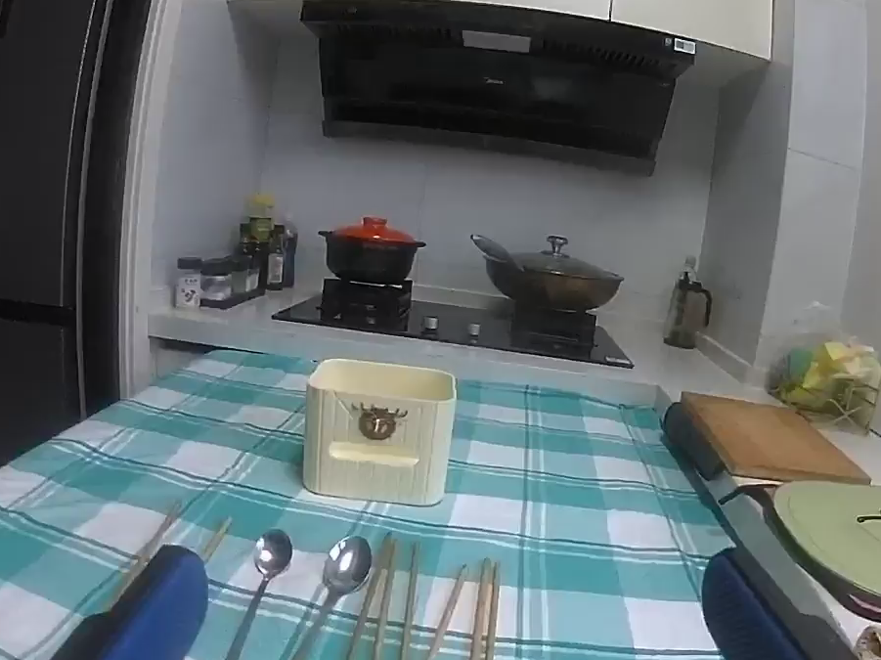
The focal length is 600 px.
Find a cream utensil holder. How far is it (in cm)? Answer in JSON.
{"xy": [377, 424], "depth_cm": 61.8}
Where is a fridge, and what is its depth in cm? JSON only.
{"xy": [14, 0], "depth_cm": 92.1}
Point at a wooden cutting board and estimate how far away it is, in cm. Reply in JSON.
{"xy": [764, 442], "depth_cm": 73.2}
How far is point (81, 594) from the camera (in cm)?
39.8
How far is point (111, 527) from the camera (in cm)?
49.9
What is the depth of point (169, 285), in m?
1.18
